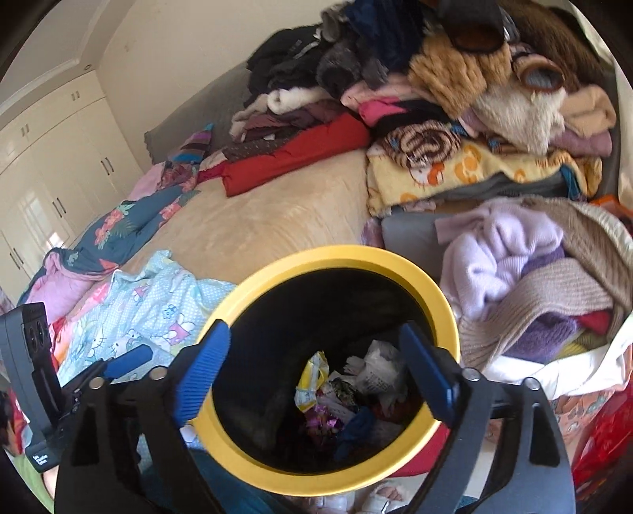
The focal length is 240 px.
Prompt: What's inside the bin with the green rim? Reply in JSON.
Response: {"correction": "the bin's rim is yellow, not green", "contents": "wrappers and other crumpled trash"}

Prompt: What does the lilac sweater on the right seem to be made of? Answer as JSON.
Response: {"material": "soft knit fabric"}

Prompt: Which lies at the greater depth: point (345,306) or point (141,170)?
Response: Point (141,170)

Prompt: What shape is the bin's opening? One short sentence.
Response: The bin's opening is round.

Prompt: How do the yellow wrapper @ (311,378) and the spot @ (356,429) compare, which is closer to the camera?
Response: The spot @ (356,429)

